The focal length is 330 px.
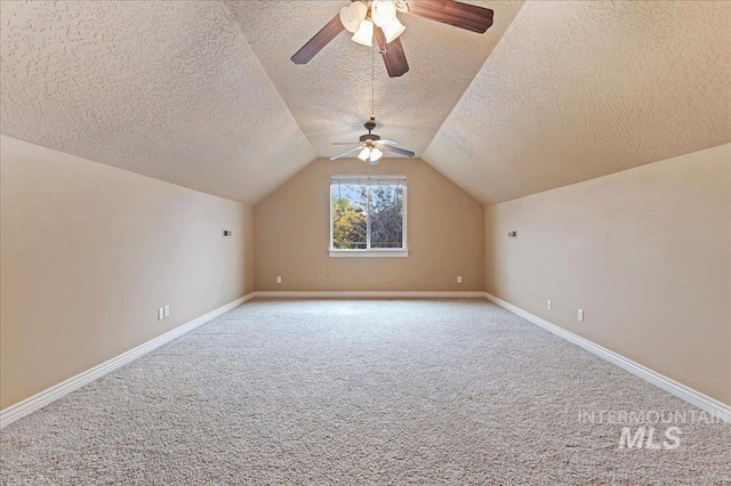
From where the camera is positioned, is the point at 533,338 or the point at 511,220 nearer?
the point at 533,338

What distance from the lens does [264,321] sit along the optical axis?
4.42 metres

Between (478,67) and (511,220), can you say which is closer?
(478,67)

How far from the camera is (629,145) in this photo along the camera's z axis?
2516mm

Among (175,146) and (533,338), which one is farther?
(533,338)

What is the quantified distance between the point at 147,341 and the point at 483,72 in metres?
4.02

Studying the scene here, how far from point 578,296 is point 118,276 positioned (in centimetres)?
443

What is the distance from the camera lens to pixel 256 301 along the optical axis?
5.70 metres

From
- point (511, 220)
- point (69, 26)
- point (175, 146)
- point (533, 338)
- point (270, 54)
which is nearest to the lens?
point (69, 26)

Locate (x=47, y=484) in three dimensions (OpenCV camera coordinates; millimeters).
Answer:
(-1434, 1089, 1492)

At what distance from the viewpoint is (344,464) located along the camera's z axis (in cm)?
164

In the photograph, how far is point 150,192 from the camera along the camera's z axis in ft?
11.0

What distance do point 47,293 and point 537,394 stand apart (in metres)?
3.48

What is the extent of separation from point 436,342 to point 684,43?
2.90 metres

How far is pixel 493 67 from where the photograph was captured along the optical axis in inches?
105

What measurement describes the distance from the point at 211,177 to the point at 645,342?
466 cm

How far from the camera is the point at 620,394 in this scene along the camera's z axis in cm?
233

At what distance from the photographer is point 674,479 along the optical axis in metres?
1.51

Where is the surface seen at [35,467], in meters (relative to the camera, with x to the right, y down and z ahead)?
(-1.60, 1.09, 1.60)

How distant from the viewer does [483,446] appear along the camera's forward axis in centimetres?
177

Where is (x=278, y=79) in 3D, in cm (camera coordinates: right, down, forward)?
(-79, -147, 298)

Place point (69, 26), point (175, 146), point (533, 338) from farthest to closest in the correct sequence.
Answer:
point (533, 338) > point (175, 146) > point (69, 26)

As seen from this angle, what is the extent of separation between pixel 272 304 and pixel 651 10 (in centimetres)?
534
